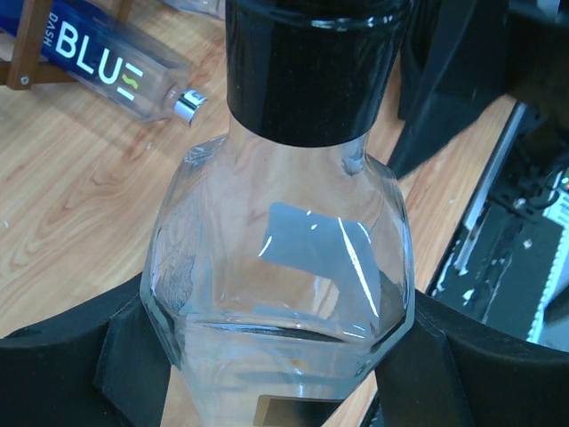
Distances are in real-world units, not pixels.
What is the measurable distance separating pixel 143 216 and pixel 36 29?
193 millimetres

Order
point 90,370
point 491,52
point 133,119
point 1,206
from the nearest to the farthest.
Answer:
point 90,370
point 491,52
point 1,206
point 133,119

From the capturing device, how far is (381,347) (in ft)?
0.29

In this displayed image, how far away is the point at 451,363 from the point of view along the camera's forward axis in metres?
0.07

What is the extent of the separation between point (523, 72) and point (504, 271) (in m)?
0.34

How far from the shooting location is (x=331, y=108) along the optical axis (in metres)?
0.07

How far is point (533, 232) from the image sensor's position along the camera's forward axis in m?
0.48

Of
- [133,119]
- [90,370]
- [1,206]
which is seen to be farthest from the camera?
[133,119]

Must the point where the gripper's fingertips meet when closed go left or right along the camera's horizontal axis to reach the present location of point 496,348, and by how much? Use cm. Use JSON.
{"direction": "right", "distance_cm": 4.1}

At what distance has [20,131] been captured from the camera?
0.41 meters

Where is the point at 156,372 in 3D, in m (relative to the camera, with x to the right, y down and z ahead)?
(-0.037, 0.045, 0.107)

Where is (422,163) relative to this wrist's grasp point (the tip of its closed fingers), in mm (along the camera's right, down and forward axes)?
(75, -46, 52)

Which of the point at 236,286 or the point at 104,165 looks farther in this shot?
the point at 104,165

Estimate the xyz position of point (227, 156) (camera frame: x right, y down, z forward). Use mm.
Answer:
(-12, -12, 81)

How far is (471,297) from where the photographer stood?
439 millimetres

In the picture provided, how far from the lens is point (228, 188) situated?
0.264 ft

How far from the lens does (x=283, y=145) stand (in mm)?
71

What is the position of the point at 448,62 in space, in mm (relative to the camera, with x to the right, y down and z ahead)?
(71, -66, 169)

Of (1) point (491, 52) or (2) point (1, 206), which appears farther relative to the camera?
(2) point (1, 206)

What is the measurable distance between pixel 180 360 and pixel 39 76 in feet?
1.25

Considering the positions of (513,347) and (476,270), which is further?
(476,270)

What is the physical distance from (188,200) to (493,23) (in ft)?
0.53

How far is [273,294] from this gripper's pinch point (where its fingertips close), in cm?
7.1

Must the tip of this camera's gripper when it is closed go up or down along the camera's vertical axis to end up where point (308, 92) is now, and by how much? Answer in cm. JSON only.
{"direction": "up", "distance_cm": 4.0}

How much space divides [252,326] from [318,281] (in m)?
0.02

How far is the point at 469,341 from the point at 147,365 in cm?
7.8

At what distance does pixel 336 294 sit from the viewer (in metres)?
0.08
